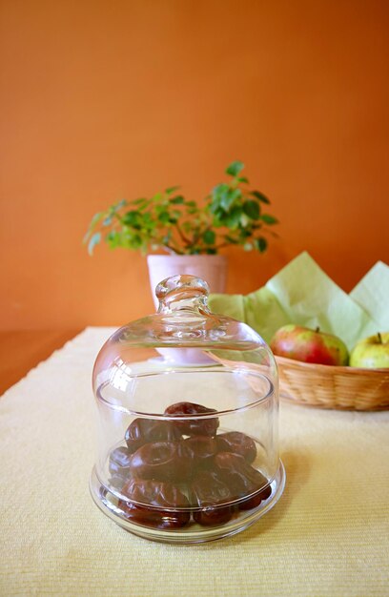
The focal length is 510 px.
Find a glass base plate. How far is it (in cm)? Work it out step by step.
Location: (191, 529)
Edge pixels: (109, 516), (278, 499)
Span in the image = √((278 − 109)² + (516 − 499)²) = 170 px
Actual span ≈ 8.6 cm
Distance = focal length × actual span / span in the image = 510 × 8.6 / 170 = 25.8 cm
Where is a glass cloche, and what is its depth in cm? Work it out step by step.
Location: (186, 421)
Edge pixels: (184, 276), (188, 541)
Span in the image = √((188 − 184)² + (541 − 276)²) = 265 px
Actual span ≈ 15.8 cm
Distance = focal length × actual span / span in the image = 510 × 15.8 / 265 = 30.4 cm
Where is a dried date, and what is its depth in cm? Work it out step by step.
Location: (155, 504)
Edge pixels: (122, 493), (190, 515)
Span in the image = √((190 − 122)² + (515 − 493)²) = 71 px
Actual span ≈ 3.6 cm
Distance = focal length × actual span / span in the image = 510 × 3.6 / 71 = 25.9 cm
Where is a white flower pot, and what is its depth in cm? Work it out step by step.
Location: (192, 268)
Edge pixels: (185, 364), (189, 255)
Span in the image = √((189 − 185)² + (364 − 255)²) = 109 px
Actual span ≈ 14.0 cm
Distance = focal length × actual span / span in the image = 510 × 14.0 / 109 = 65.5 cm
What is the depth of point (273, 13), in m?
0.792
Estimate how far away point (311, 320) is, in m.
0.576
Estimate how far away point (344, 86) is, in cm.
79.7
